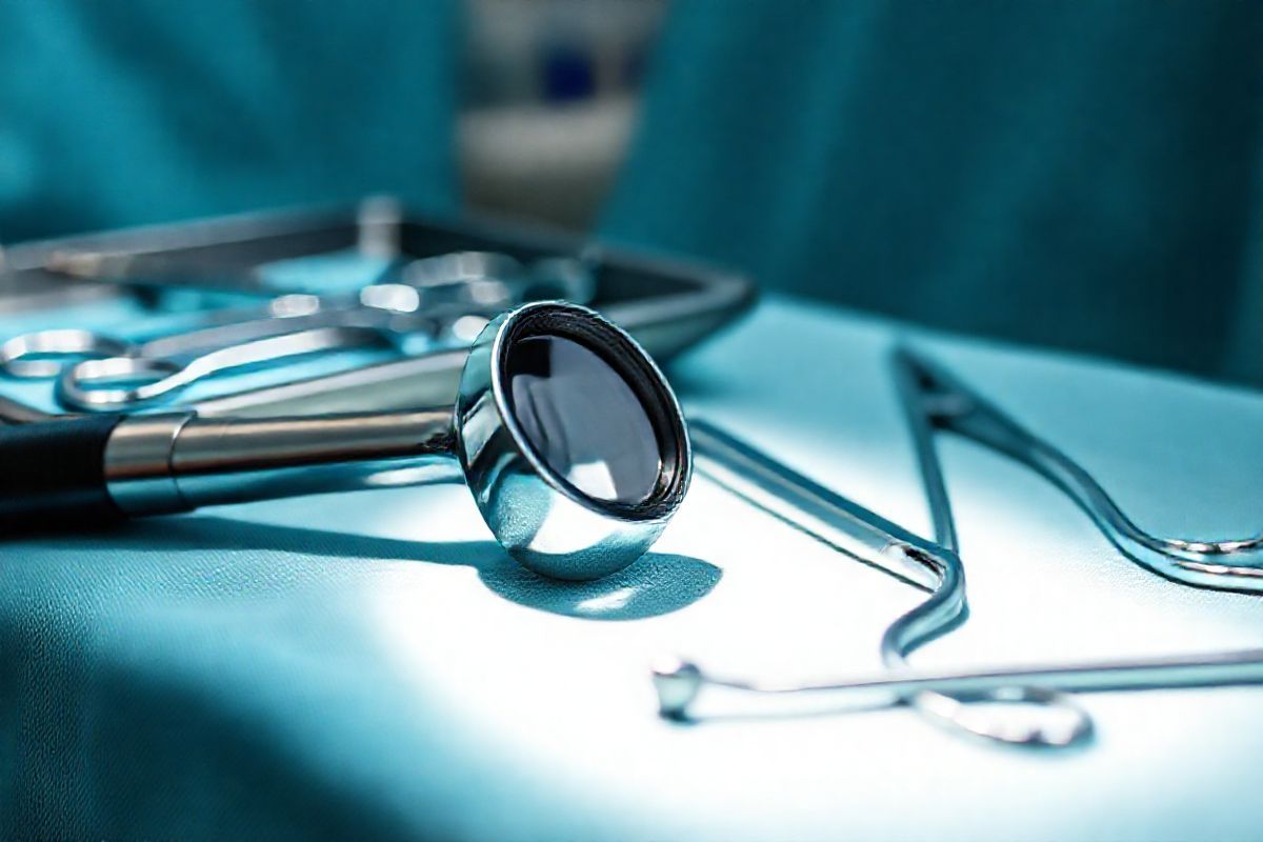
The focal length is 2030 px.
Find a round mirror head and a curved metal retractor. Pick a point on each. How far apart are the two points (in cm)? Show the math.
Round mirror head: pixel (569, 441), depth ≈ 30.9 cm
Curved metal retractor: pixel (889, 559), depth ≈ 31.6 cm
Gap across the image ≈ 5.3 cm
Depth gap = 31.6 - 30.9 = 0.7 cm
Total distance = √(gap across the image² + depth gap²) = √(5.3² + 0.7²) = 5.3 cm
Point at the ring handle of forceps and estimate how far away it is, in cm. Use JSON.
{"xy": [185, 374], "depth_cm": 37.0}
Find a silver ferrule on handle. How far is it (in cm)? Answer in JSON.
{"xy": [272, 457], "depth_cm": 31.6}
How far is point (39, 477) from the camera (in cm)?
31.7
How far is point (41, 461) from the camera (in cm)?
31.7
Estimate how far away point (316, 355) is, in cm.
39.8
